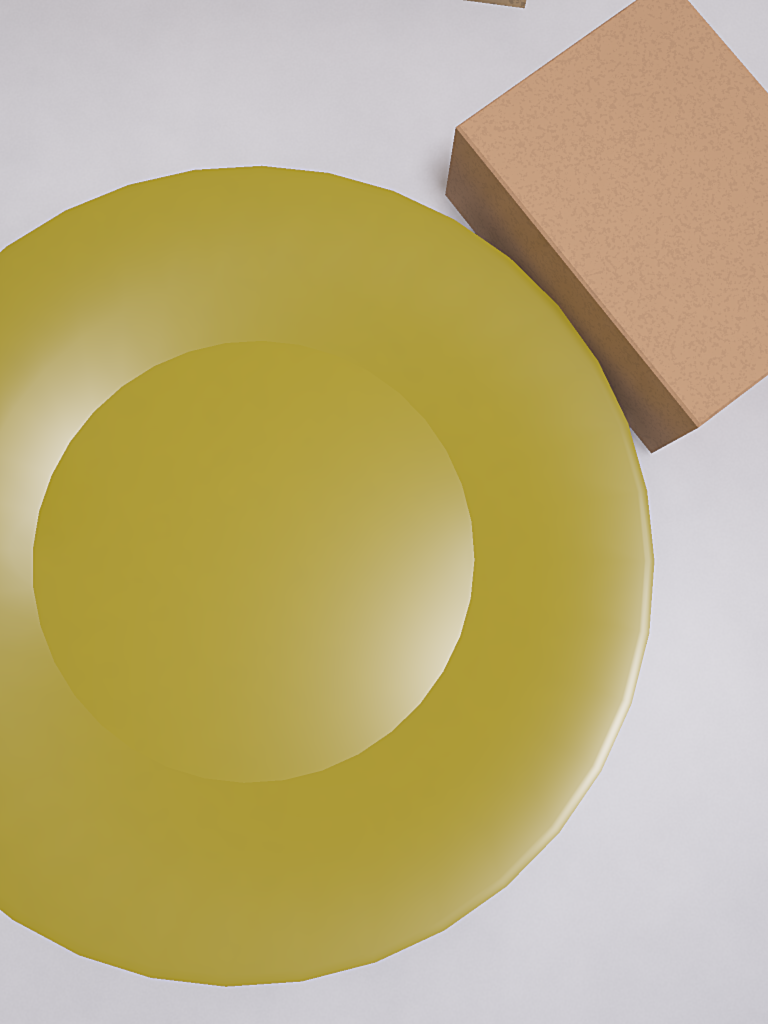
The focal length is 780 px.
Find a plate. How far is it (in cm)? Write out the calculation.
Position in the image: (296, 575)
Opposite edges: (327, 173), (327, 974)
Size in the image = 974 − 173 = 801 px
True size ≈ 23.3 cm
Distance from the camera = focal length × true size / size in the image = 780 × 23.3 / 801 = 22.7 cm
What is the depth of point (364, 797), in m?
0.23
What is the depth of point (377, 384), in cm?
24.8
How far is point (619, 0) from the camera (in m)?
0.27
